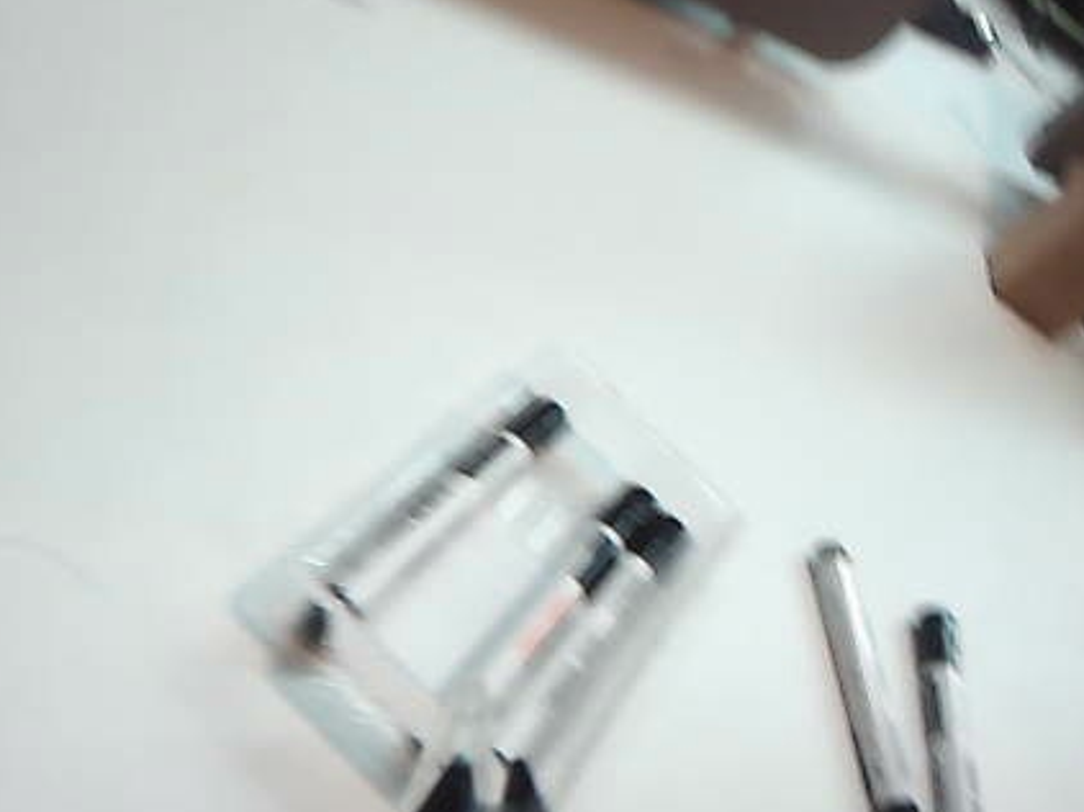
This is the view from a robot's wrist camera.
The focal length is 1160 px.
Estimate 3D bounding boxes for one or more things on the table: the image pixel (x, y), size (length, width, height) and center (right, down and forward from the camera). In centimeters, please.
- clear plastic tray: [517, 630], [20.2, 10.8, 1.7], [-0.1, 4.8, 40.5] cm

